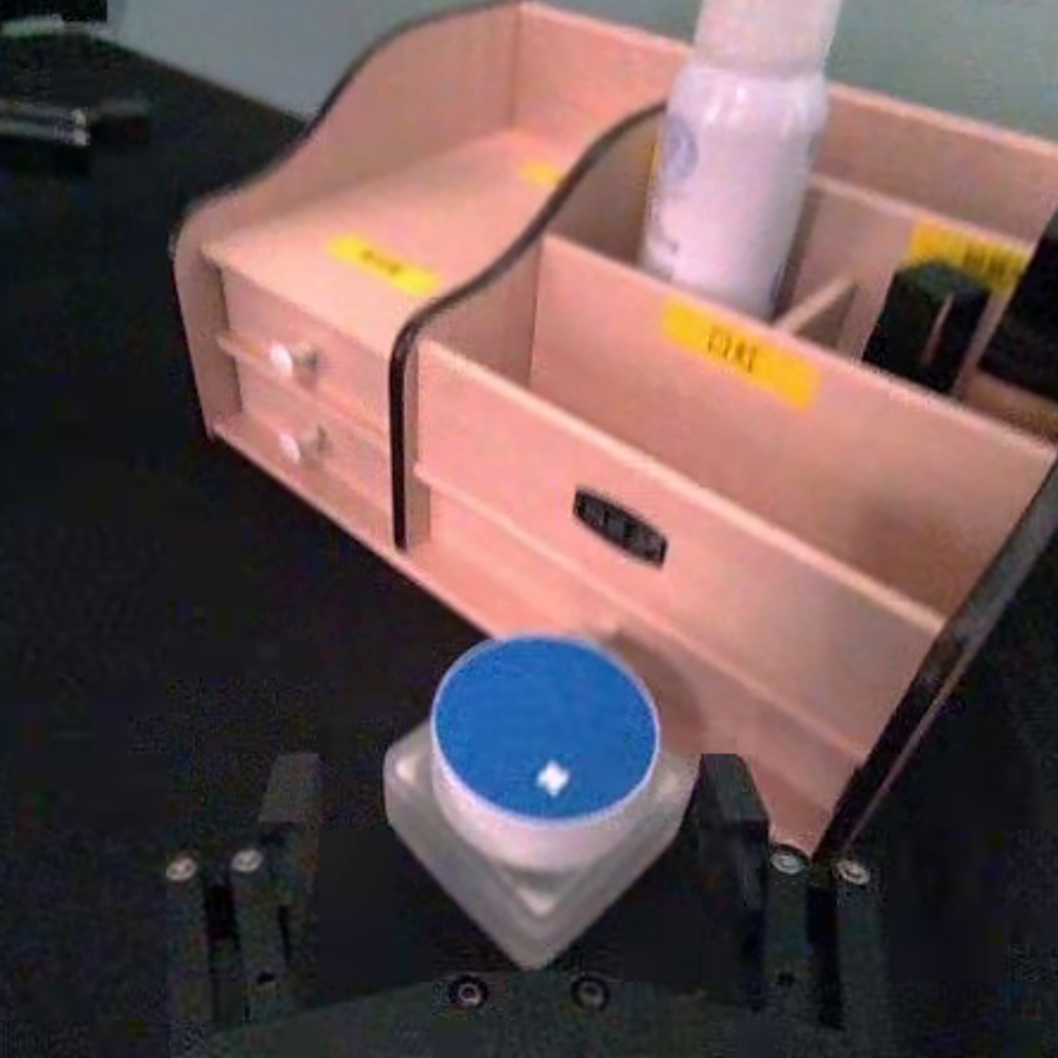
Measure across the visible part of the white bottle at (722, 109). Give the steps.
Real size ≈ 4.1 cm
Edges: (671, 97), (818, 133)
Size in pixels = √((818 − 671)² + (133 − 97)²) = 151 px
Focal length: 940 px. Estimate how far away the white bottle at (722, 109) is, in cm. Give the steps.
Depth = focal length × real size ÷ size in pixels = 940 × 4.1 ÷ 151 = 25.5 cm
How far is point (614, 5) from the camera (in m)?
0.467
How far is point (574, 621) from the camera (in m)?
0.296
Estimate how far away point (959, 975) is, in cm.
23.1
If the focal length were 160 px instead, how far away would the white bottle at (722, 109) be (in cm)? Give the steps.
Depth = focal length × real size ÷ size in pixels = 160 × 4.1 ÷ 151 = 4.3 cm
